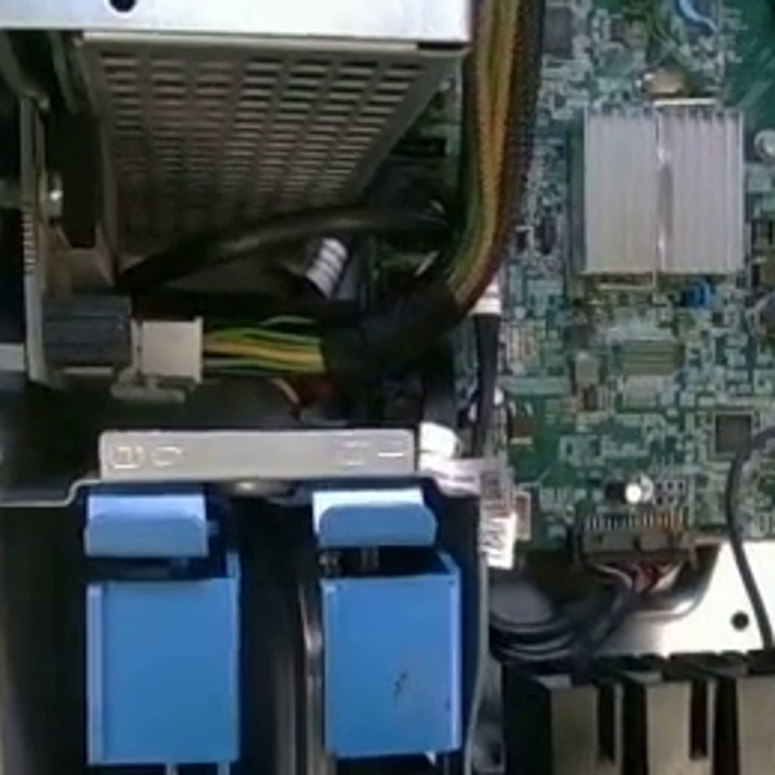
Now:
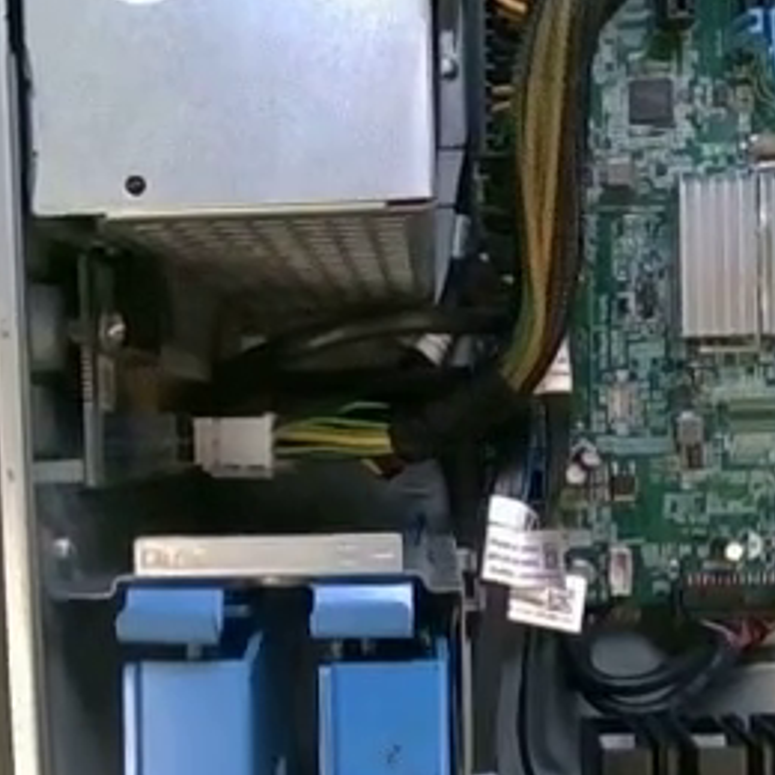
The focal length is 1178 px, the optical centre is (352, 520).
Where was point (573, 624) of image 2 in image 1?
[504, 561]
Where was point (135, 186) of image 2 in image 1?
[122, 0]
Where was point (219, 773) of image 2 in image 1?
[201, 710]
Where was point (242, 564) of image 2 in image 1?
[228, 466]
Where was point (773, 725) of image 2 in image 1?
[699, 662]
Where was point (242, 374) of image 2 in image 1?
[156, 278]
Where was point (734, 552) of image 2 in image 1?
[633, 495]
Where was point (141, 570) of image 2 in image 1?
[108, 472]
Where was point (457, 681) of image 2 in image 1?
[472, 597]
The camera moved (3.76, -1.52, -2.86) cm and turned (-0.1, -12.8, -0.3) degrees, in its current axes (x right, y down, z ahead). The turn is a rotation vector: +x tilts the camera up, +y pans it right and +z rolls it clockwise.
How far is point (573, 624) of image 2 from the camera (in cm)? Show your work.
In image 1: (504, 561)
Lens distortion: small
Corrected for the turn = (504, 561) rotated by (0.1, 12.8, 0.3) degrees = (784, 563)
Disparity in x = 784 - 573 = 211 px
Pixels from centre = 784 - 352 = 432 px
Depth = (focal length · move right - pixels from centre · move ahead) / disparity = (1178 · 3.76 - 432 · (-2.86)) / 211 = (4429.28 - (-1235.52)) / 211 = 5664.8 / 211 = 26.8 cm
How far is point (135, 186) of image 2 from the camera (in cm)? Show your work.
In image 1: (122, 0)
Lens distortion: small
Corrected for the turn = (122, 0) rotated by (0.1, 12.8, 0.3) degrees = (391, 6)
Disparity in x = 391 - 135 = 256 px
Pixels from centre = 391 - 352 = 39 px
Depth = (focal length · move right - pixels from centre · move ahead) / disparity = (1178 · 3.76 - 39 · (-2.86)) / 256 = (4429.28 - (-111.54)) / 256 = 4540.82 / 256 = 17.7 cm
